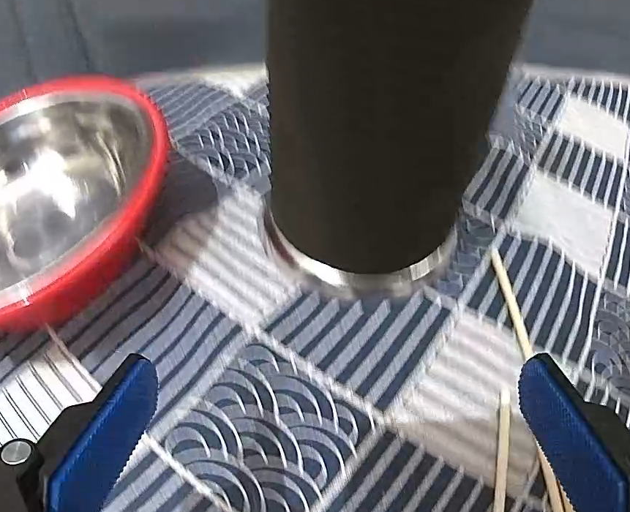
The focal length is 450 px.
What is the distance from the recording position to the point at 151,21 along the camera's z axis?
0.309m

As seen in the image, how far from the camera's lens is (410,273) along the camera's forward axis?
23.3 centimetres

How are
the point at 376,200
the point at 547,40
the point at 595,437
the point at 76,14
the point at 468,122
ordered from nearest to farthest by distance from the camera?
the point at 595,437, the point at 468,122, the point at 376,200, the point at 76,14, the point at 547,40

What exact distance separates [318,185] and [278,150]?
26mm

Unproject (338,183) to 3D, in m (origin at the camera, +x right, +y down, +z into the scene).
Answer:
(0.010, -0.030, 0.184)

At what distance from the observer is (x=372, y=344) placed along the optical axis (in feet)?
0.717

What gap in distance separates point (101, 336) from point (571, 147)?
37.1 cm

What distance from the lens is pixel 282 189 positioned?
8.46 inches

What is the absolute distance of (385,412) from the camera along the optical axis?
19.7 cm

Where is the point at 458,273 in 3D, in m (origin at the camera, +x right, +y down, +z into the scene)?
(0.081, 0.010, 0.247)

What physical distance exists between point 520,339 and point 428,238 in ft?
0.248

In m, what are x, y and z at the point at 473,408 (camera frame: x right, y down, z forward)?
(0.075, 0.074, 0.198)

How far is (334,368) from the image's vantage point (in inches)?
8.28

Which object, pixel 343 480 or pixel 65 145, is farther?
pixel 65 145

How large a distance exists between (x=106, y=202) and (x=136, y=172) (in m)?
0.051

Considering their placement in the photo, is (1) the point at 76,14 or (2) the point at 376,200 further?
(1) the point at 76,14

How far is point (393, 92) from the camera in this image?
14.4 cm

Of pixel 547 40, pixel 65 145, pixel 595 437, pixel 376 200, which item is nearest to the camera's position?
pixel 595 437

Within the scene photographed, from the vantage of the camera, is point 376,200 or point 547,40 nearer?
point 376,200

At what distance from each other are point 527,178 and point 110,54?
349 millimetres

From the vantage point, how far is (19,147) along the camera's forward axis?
0.243 meters

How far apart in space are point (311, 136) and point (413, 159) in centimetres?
4.1

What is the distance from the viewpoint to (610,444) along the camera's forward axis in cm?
6.7
